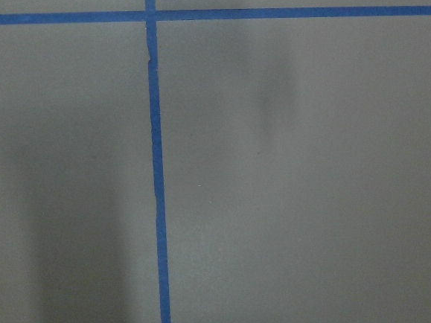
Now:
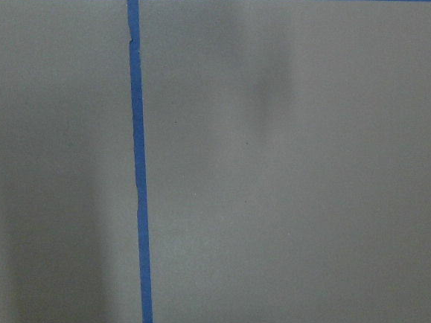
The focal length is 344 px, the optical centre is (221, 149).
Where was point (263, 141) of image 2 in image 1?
[273, 150]
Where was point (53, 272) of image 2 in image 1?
[78, 277]
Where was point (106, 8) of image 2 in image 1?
[126, 31]
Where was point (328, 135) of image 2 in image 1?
[336, 145]
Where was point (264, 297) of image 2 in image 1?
[278, 301]
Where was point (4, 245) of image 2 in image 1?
[33, 251]
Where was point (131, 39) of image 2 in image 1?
[149, 58]
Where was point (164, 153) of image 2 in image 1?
[180, 164]
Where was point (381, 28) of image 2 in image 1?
[385, 42]
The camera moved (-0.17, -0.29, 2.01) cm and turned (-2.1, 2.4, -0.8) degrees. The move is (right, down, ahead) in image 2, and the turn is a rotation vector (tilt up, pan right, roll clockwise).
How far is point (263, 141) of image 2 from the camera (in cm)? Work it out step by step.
Match in image 1: (273, 150)
Lens distortion: small
With the camera's turn undone = (273, 150) rotated by (2.1, -2.4, 0.8) degrees = (258, 138)
Parallax in x = 258 - 263 = -5 px, too small to triangulate
Depth by eye ≈ 34.4 cm
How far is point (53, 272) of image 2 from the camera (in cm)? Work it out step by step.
Match in image 1: (78, 277)
Lens distortion: small
With the camera's turn undone = (78, 277) rotated by (2.1, -2.4, 0.8) degrees = (61, 263)
Parallax in y = 263 - 272 = -9 px, too small to triangulate
Depth by eye ≈ 32.9 cm
